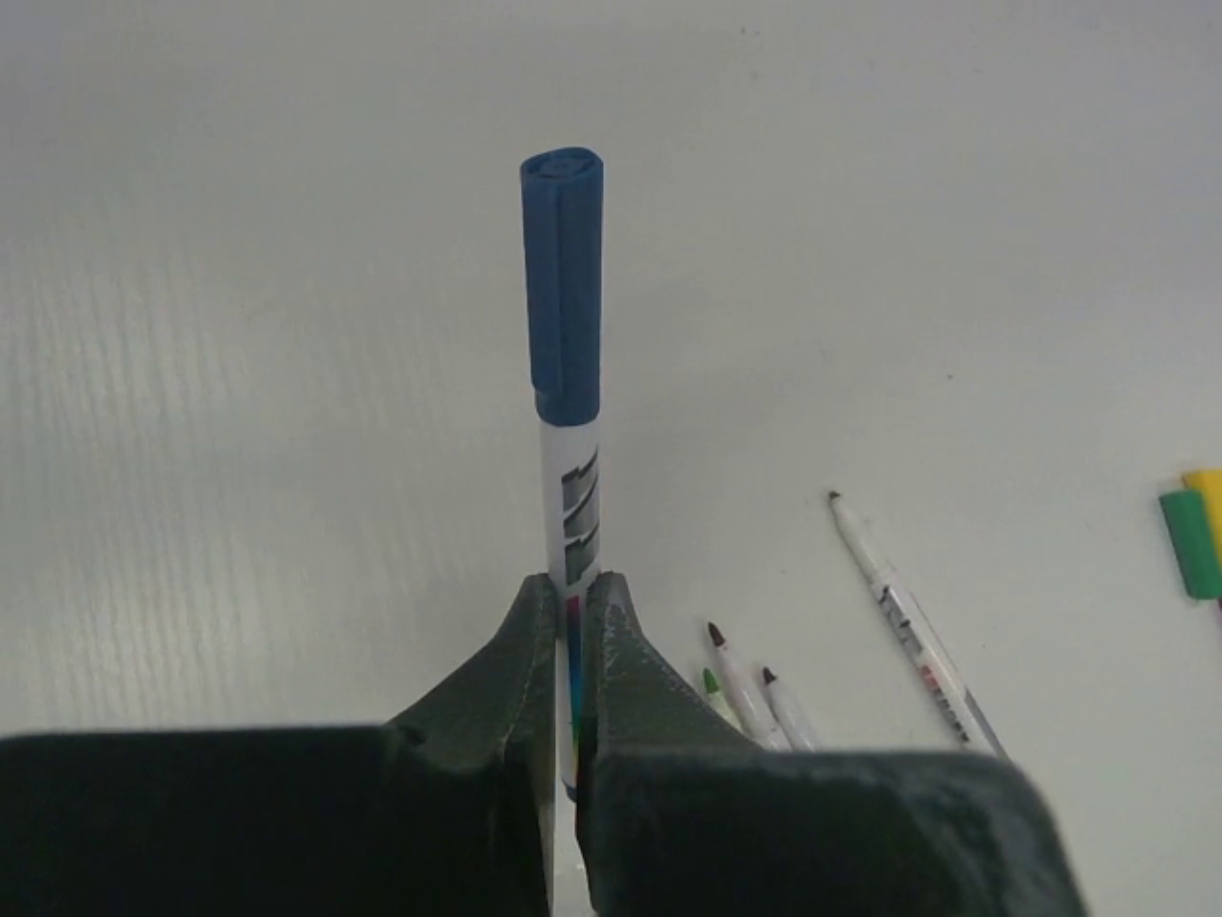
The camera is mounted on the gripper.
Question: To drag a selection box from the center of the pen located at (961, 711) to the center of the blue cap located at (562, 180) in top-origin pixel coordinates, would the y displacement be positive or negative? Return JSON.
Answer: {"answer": "negative"}

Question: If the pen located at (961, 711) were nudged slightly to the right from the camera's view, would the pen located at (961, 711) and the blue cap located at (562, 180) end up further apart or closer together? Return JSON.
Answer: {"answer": "further apart"}

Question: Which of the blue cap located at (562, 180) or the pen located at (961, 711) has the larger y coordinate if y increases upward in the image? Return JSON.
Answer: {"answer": "the blue cap"}

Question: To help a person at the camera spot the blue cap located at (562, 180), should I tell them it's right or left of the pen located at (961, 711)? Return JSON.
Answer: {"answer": "left"}

